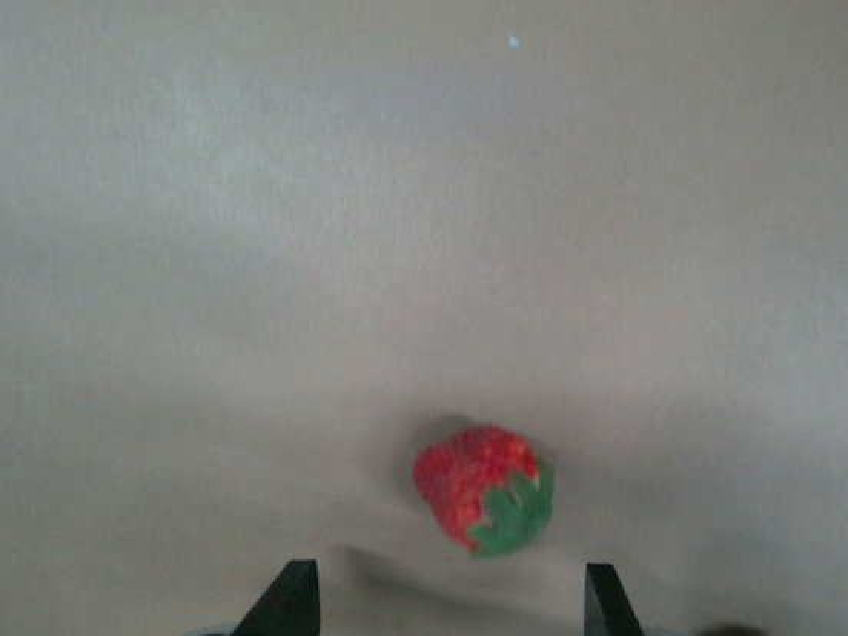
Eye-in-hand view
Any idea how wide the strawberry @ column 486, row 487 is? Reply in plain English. The estimated width of the strawberry @ column 486, row 487 is 2.9 cm.
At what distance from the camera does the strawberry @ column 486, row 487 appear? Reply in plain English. The strawberry @ column 486, row 487 is at a depth of 14.6 cm.
